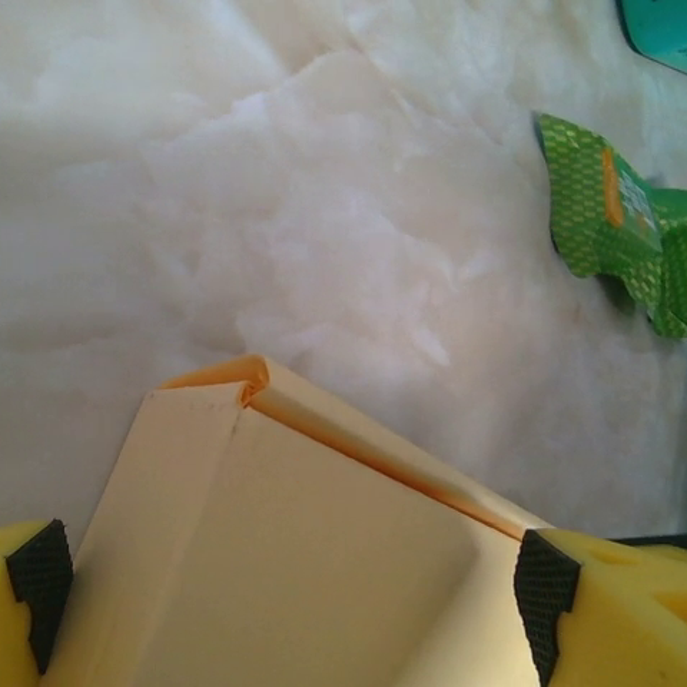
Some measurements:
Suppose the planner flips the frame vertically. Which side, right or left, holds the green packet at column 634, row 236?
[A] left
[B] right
[B] right
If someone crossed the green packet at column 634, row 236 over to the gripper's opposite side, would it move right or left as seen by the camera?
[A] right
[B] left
[B] left
